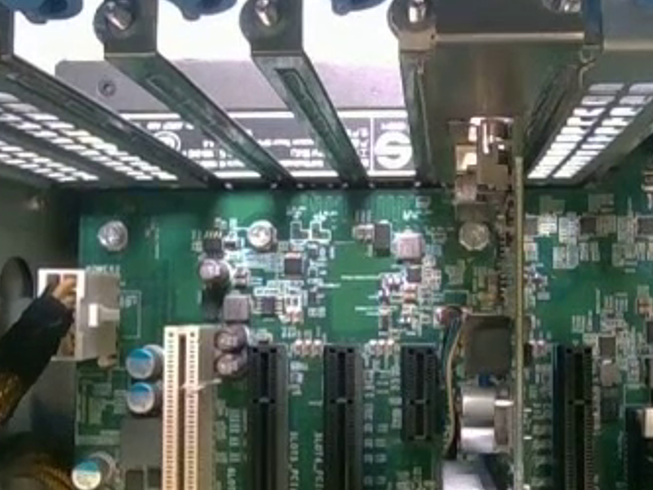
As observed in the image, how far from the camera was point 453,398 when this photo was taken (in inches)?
7.93

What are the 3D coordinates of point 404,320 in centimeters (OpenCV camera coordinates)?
(2.2, 2.1, 21.0)

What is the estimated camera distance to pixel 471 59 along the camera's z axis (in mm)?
108

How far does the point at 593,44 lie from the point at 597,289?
0.115 m

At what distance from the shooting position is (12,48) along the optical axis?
11.4cm

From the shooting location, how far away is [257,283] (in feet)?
0.710

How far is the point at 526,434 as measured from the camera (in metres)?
0.201

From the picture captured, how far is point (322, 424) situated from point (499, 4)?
0.452ft

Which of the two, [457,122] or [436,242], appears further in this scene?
[436,242]

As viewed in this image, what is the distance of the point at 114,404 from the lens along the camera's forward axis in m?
0.218

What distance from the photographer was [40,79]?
0.124 metres

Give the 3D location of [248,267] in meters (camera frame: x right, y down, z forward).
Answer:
(-0.021, 0.006, 0.217)

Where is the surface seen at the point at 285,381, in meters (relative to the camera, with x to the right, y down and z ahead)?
(-0.011, 0.037, 0.211)

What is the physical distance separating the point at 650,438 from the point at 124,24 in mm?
151

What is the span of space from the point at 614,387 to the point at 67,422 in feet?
0.492

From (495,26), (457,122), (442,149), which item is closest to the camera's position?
(495,26)

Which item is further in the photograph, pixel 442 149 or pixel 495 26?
pixel 442 149

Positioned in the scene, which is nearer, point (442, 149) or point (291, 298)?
point (442, 149)

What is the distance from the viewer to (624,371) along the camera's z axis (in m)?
0.200

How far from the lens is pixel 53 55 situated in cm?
11.9

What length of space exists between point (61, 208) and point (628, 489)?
175 mm

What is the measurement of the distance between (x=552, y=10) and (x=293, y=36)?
3.5cm

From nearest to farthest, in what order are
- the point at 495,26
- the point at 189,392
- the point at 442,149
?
1. the point at 495,26
2. the point at 442,149
3. the point at 189,392
